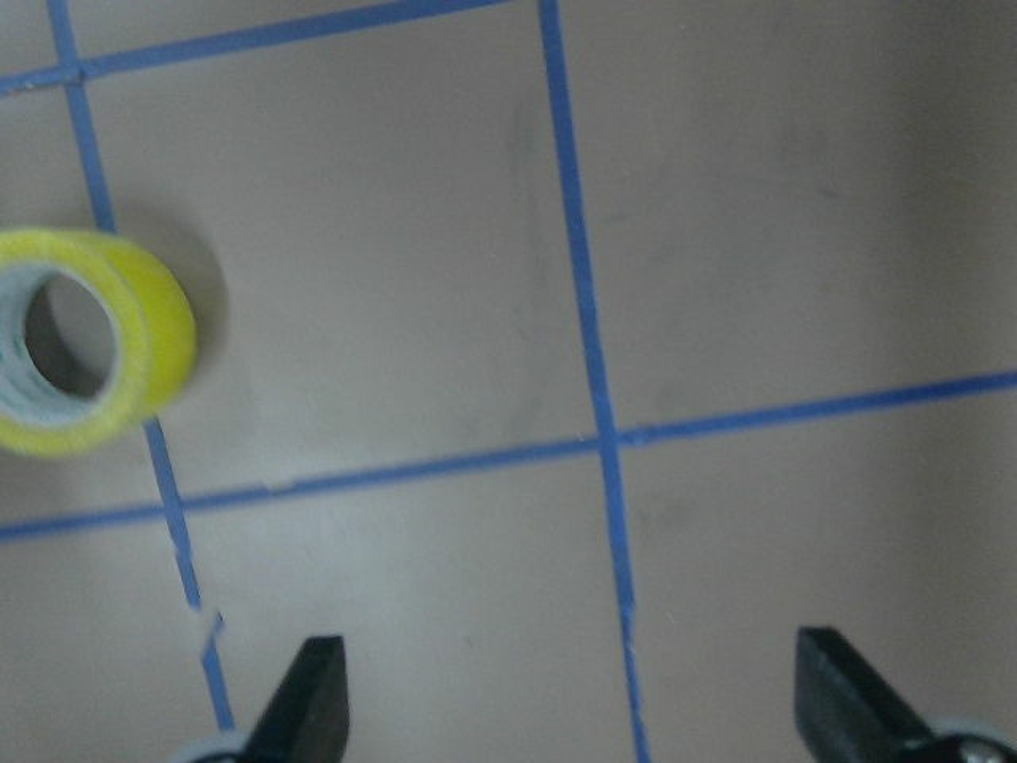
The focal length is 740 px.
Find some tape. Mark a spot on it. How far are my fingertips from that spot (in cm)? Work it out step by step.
Where the fingertips would meet: pixel (566, 647), depth ≈ 16.0 cm
Tape: pixel (43, 420), depth ≈ 36.2 cm
Forward = object depth - fingertip depth = 36.2 - 16.0 = 20.2 cm
Right of the fingertips ≈ -24.2 cm
Down from the fingertips ≈ -3.9 cm
Total distance = sqrt(forward^2 + right^2 + down^2) = sqrt(20.2^2 + (-24.2)^2 + (-3.9)^2) = 31.8 cm
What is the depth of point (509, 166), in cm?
37.3
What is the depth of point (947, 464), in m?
0.404
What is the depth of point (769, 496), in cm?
40.9
